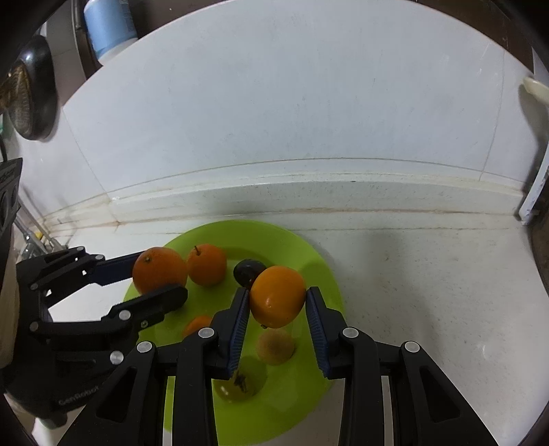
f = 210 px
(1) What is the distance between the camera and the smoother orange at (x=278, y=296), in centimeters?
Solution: Roughly 10.8cm.
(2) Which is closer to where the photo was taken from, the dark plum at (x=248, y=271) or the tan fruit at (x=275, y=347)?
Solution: The tan fruit.
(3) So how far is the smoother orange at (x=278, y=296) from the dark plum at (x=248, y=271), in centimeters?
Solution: Roughly 6.8cm.
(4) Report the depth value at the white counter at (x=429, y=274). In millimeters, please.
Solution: Roughly 167mm.
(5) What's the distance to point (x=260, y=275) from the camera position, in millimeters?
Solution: Roughly 118mm.
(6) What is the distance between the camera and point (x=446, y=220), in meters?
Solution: Roughly 0.204m.
